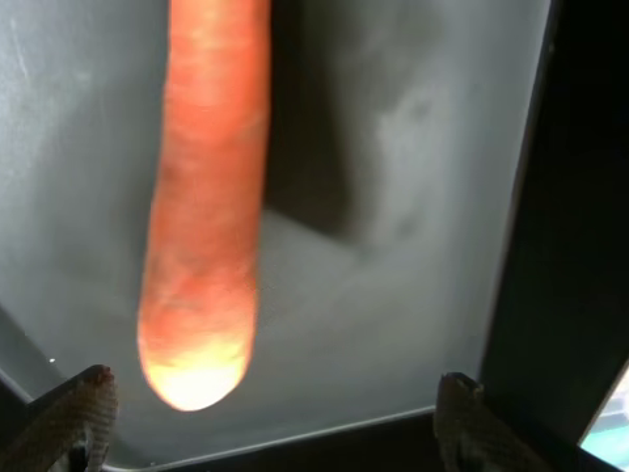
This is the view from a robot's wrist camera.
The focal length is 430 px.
What depth does the camera see the spot at [286, 172] at, in centimetres? Return JSON. Answer: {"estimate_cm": 10.5}
Compute the depth of the spot at [598, 81] in camera coordinates. Measure in centimetres. Return JSON. Answer: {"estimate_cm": 9.4}
Does the gap between the lens and the spot at [178, 336] exceed 20 centimetres? Return JSON. Answer: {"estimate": false}
Give me the depth of the spot at [564, 161]. Measure in centimetres. Return JSON. Answer: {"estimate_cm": 10.8}
Is the spot at [612, 355] further away from the camera than the spot at [503, 270]? Return JSON. Answer: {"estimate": false}
What's the straight distance from the spot at [178, 336] over to the spot at [39, 328], in centimetres? Return JSON. Answer: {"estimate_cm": 6.4}
